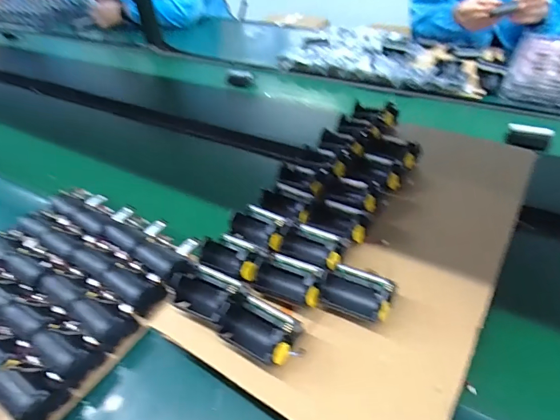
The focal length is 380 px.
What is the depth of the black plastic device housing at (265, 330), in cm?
37.6
